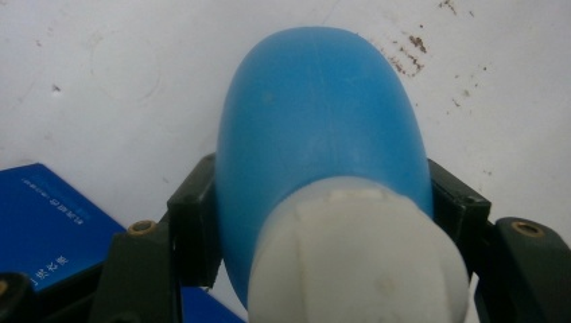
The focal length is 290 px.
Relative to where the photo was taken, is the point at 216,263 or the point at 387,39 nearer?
the point at 216,263

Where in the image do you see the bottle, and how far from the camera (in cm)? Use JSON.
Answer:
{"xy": [323, 121], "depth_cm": 7.3}

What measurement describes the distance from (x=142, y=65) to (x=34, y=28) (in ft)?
0.251

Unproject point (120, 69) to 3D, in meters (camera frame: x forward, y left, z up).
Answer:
(0.210, 0.120, 0.067)

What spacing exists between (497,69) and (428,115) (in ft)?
0.200

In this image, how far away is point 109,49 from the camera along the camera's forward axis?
8.18 inches

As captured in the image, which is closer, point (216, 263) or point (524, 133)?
point (216, 263)

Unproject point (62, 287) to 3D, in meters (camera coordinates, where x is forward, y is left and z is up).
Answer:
(0.064, 0.049, -0.028)

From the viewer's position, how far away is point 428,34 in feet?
0.700

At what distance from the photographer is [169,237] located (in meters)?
0.069

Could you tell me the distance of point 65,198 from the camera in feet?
0.690

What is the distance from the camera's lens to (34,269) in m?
0.155

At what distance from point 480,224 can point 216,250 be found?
2.79 inches

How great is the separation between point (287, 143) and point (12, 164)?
257mm

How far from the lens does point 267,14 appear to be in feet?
0.678

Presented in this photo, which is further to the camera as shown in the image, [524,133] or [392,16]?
[524,133]

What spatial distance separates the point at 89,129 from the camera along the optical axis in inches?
8.58

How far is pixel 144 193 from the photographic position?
0.749 feet
